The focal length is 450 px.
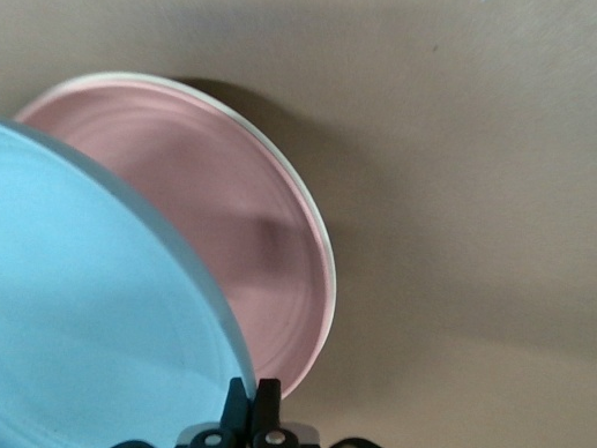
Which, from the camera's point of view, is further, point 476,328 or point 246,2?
point 476,328

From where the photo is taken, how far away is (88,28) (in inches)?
8.53

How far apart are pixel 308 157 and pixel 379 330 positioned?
102 millimetres

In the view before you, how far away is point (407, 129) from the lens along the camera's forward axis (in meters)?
0.200

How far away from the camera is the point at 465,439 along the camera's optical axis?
257 millimetres

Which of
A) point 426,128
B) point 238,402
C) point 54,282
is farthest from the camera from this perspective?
point 426,128

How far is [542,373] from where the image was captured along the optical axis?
0.230 metres

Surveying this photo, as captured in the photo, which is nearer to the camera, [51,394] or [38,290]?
[38,290]

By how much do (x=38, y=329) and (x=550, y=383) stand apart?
25.2cm

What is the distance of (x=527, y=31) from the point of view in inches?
6.93

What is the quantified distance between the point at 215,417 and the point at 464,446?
0.537ft

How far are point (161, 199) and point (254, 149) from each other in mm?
61

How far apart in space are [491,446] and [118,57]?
0.292 metres

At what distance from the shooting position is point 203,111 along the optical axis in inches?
7.96

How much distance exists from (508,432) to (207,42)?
0.853ft

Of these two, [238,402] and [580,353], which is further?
[580,353]

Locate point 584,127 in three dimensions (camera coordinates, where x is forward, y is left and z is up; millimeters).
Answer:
(184, -116, 39)

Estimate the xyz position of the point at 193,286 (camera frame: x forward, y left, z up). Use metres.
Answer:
(0.136, 0.032, -0.019)

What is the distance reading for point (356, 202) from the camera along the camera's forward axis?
218 mm

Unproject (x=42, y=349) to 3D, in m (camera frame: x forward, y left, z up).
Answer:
(0.197, 0.117, -0.057)

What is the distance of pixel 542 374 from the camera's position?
0.231m

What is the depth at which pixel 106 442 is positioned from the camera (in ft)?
0.662

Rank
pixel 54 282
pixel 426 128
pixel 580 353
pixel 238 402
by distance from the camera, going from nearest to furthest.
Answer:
pixel 238 402, pixel 54 282, pixel 426 128, pixel 580 353
